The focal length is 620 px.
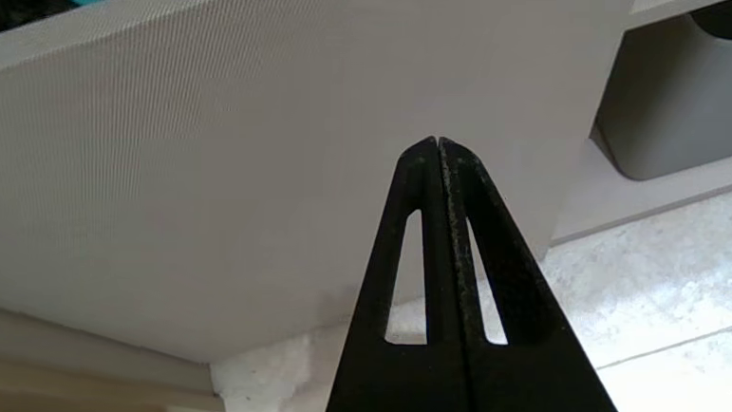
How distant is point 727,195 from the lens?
0.709m

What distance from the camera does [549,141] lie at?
1.271 feet

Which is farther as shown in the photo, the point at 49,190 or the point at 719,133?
the point at 719,133

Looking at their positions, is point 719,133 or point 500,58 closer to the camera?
point 500,58

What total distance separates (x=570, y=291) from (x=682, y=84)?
11.76 inches

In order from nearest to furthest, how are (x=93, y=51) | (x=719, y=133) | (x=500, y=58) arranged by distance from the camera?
(x=93, y=51) < (x=500, y=58) < (x=719, y=133)

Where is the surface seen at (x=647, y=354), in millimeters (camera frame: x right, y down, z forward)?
(308, 163, 671)

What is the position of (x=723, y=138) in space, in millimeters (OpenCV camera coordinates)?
(358, -68, 602)

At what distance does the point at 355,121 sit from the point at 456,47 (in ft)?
0.208

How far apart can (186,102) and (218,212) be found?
0.365 feet

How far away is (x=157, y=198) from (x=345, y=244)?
0.176 meters

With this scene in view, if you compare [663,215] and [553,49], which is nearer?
[553,49]

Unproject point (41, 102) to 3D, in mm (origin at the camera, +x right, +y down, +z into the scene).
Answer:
(-123, -39, 234)

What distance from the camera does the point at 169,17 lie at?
0.696 ft

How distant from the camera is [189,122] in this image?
10.62 inches

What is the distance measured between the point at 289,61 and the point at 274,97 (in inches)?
0.94

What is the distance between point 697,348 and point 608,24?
51.5cm

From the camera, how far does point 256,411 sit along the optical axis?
78.5 centimetres

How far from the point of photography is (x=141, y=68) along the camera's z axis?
231 millimetres

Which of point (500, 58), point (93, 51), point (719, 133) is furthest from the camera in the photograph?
point (719, 133)

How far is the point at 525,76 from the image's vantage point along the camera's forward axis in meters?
0.306

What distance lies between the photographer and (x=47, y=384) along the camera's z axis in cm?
46.1

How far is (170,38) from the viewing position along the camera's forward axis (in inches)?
8.70
